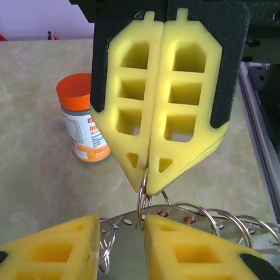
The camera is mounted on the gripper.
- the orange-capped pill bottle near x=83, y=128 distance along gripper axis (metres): 0.19
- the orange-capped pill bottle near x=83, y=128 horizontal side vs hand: left
